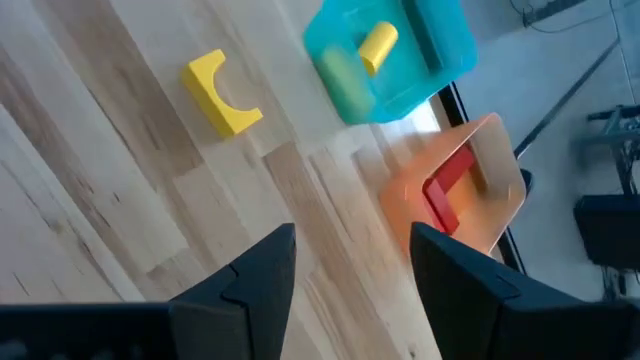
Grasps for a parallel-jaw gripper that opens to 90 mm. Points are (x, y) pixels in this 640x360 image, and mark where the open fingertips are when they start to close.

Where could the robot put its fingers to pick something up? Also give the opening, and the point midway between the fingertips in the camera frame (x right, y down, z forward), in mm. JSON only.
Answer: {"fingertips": [[191, 115], [224, 96]], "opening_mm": 32, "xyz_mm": [-95, -61, 260]}

